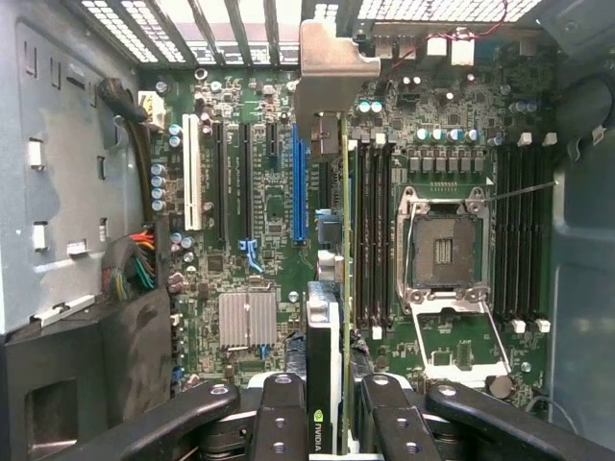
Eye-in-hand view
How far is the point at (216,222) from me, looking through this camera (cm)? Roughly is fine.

30 cm

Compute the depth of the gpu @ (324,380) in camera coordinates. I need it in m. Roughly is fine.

0.12 m

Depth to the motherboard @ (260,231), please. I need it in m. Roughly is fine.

0.30 m

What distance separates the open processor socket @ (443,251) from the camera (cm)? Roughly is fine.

31 cm

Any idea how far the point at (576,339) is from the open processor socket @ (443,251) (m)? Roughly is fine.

0.12 m

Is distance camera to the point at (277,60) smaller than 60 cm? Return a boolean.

True

